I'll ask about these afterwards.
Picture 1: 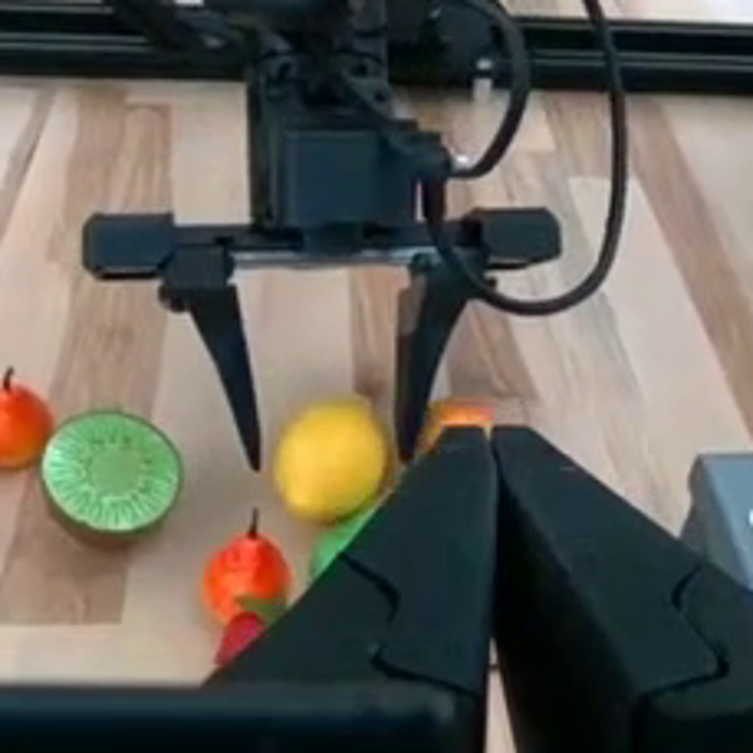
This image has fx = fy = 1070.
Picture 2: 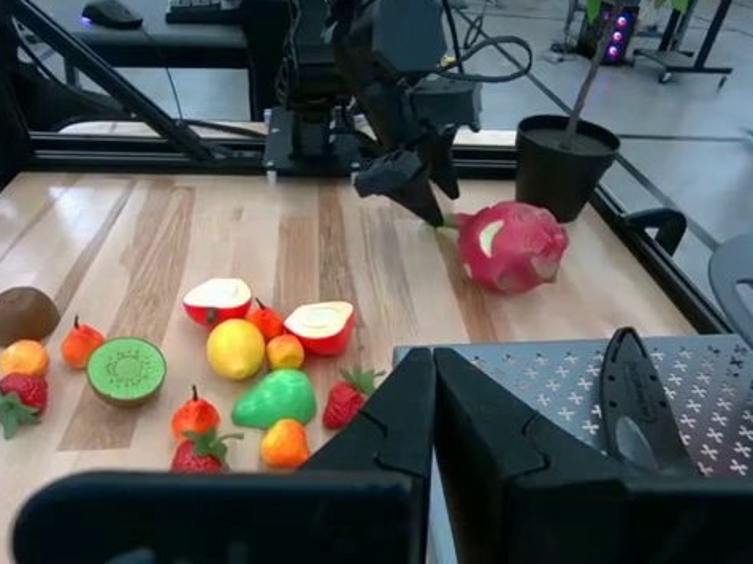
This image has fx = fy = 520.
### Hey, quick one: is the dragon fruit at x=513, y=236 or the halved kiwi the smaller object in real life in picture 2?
halved kiwi

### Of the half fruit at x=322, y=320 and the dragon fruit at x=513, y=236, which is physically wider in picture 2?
dragon fruit

